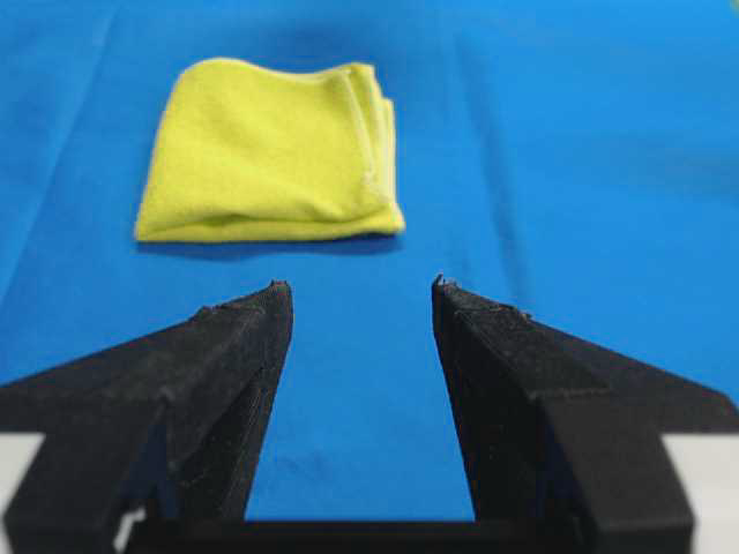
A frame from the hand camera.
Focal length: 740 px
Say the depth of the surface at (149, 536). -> ~8.4 cm
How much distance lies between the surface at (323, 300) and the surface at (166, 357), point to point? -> ~29.7 cm
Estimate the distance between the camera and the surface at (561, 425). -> ~8.9 cm
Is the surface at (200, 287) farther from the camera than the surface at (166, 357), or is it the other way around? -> the surface at (200, 287)
